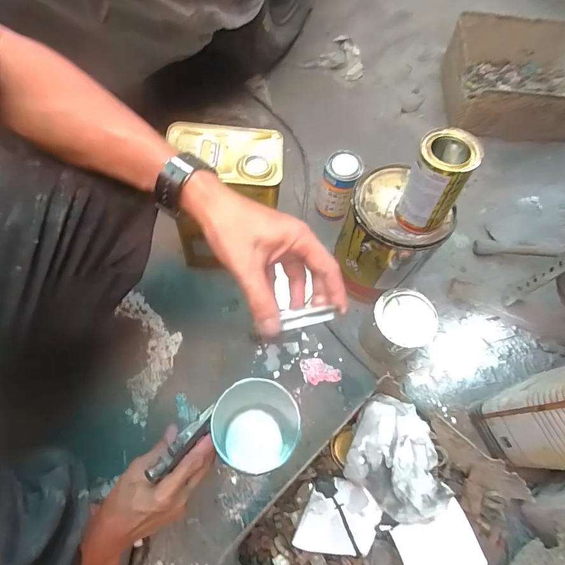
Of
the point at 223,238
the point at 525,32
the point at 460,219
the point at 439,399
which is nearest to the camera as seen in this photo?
the point at 223,238

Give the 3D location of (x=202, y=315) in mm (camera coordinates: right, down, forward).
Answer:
(-151, 63, 690)

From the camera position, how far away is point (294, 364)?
0.654m

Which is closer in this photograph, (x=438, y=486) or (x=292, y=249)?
(x=292, y=249)

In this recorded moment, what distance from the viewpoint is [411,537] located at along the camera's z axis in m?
0.499

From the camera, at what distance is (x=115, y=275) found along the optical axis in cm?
41.5

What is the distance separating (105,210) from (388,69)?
998 mm

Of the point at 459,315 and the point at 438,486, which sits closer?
the point at 438,486

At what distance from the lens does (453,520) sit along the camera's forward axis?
0.492m

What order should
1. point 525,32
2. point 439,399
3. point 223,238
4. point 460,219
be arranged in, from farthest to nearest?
1. point 525,32
2. point 460,219
3. point 439,399
4. point 223,238

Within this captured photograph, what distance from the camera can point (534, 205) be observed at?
83.5cm

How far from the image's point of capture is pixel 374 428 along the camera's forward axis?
515 millimetres

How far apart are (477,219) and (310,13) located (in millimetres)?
814

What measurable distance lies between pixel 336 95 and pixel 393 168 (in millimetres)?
530

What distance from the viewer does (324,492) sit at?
0.518 m

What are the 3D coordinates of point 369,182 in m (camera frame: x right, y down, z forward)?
(0.137, -0.158, 0.573)

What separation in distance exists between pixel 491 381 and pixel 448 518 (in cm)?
26.0

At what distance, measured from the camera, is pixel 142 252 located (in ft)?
1.351

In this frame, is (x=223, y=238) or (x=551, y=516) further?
(x=551, y=516)

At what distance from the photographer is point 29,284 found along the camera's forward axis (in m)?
0.341

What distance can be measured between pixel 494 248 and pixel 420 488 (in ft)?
1.647

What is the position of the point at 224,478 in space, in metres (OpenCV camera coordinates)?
(-0.090, 0.303, 0.564)

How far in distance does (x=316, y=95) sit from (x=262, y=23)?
11.02 inches
